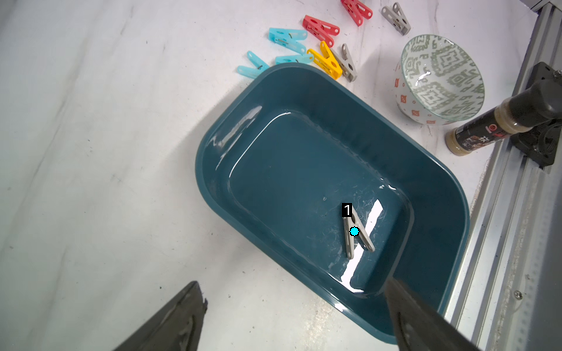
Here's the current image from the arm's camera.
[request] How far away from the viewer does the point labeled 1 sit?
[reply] 22.5 centimeters
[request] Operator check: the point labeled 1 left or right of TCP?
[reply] right
